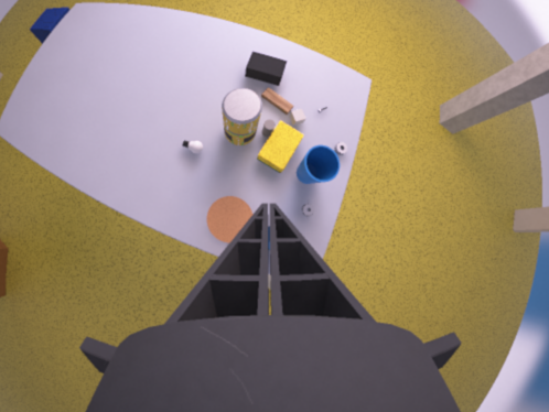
Between the sponge at (280, 147) and the can at (240, 116), which is nearer the lens?
Answer: can
Determine the distance from the block at (297, 117) to the bulb at (193, 147). Answer in centimeters. Leave out the unit.
Answer: 21.9
Which is closer to where the photo was taken from, pixel (413, 33) or the coaster at (227, 217)?
Answer: coaster at (227, 217)
